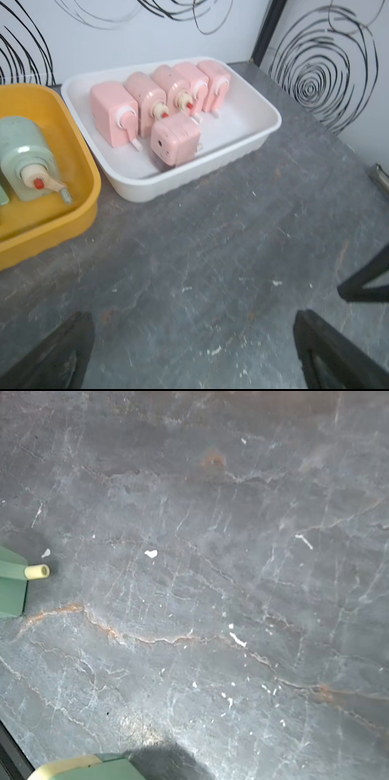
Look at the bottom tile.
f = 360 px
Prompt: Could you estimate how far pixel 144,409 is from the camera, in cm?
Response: Around 33.4 centimeters.

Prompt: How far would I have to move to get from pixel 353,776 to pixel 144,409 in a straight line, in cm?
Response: Around 31.3 centimeters.

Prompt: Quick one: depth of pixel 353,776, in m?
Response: Around 0.188 meters.

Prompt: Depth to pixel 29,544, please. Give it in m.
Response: Around 0.351 meters.

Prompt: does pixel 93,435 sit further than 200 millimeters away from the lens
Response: Yes.

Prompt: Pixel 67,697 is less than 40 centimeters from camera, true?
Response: Yes.

